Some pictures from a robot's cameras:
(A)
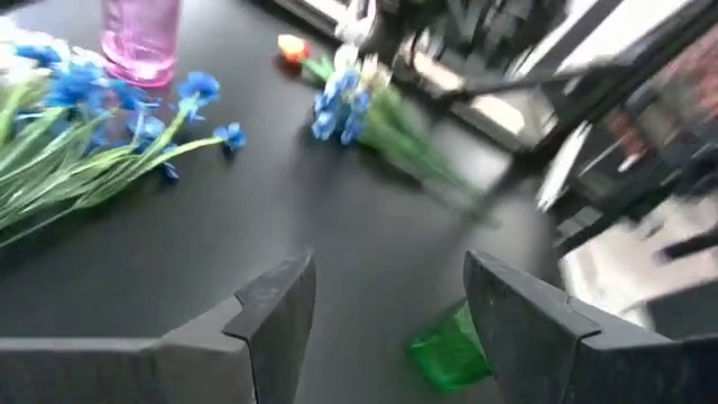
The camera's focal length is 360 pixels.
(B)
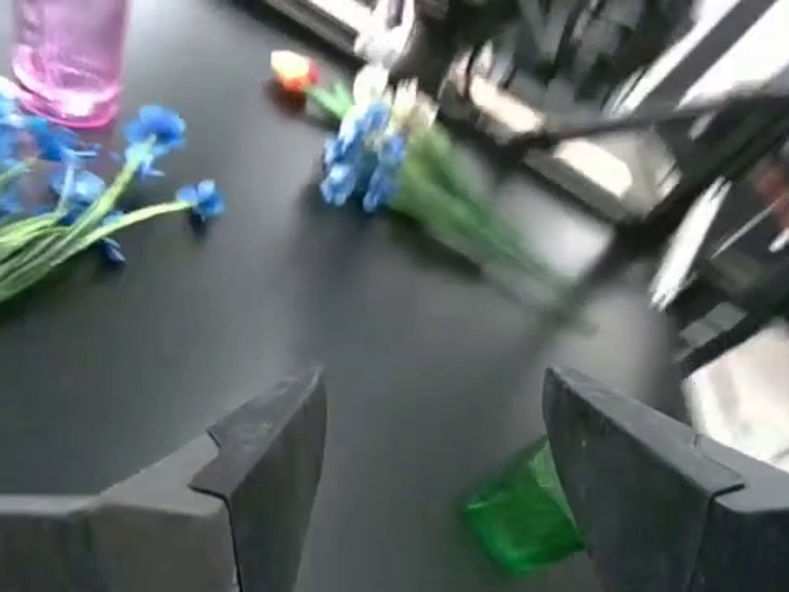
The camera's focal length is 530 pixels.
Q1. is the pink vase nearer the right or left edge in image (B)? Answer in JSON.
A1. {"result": "left"}

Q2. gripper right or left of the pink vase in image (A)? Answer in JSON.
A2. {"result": "right"}

